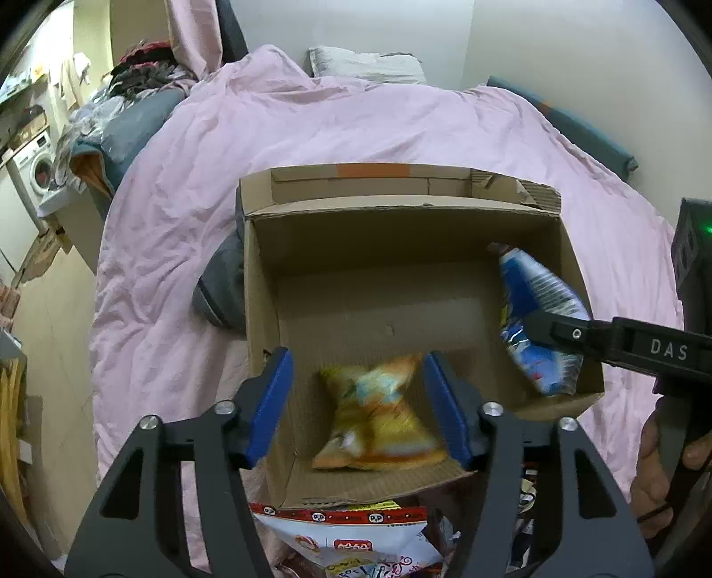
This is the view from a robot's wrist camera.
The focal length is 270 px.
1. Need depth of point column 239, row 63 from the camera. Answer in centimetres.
56.1 cm.
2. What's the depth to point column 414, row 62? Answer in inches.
44.4 in.
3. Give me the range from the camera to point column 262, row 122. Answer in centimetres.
57.0 cm.
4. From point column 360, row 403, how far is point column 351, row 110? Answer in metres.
0.794 m.
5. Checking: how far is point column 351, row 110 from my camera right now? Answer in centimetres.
69.9 cm.
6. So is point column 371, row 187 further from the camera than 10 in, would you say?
Yes.
